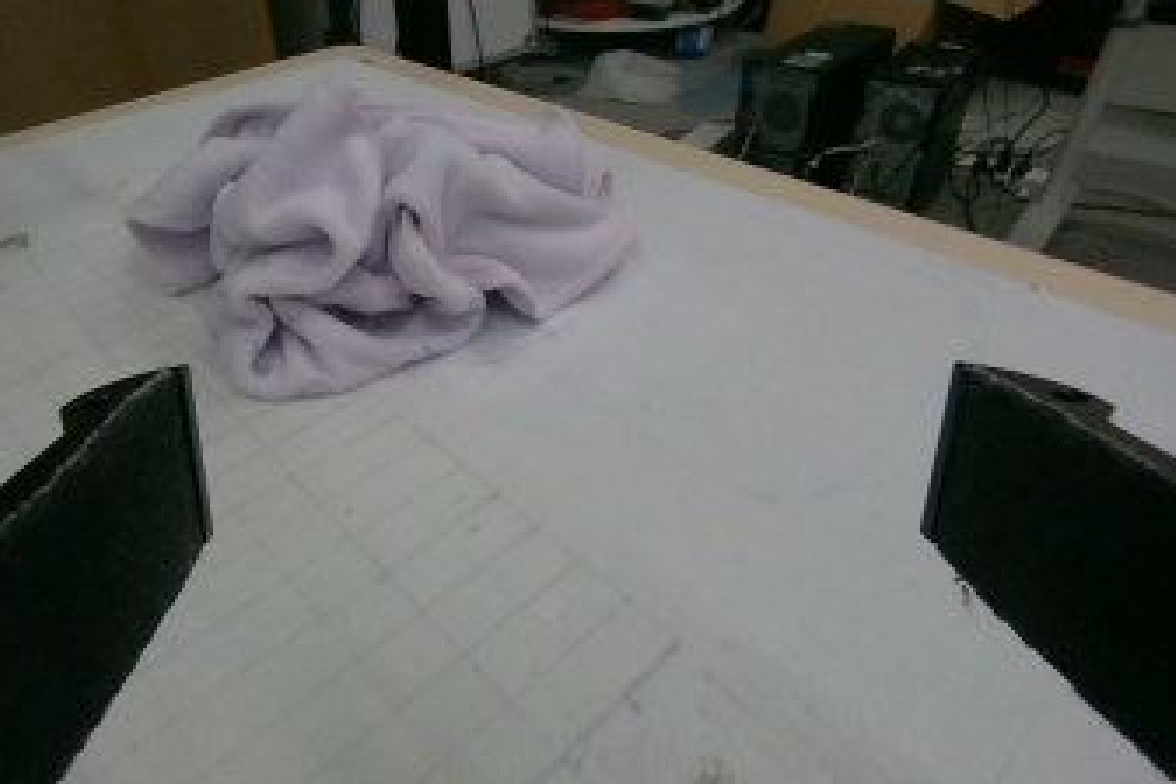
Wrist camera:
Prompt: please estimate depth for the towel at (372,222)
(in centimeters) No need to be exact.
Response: 31 centimeters

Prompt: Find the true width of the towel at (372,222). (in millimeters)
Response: 120 millimeters

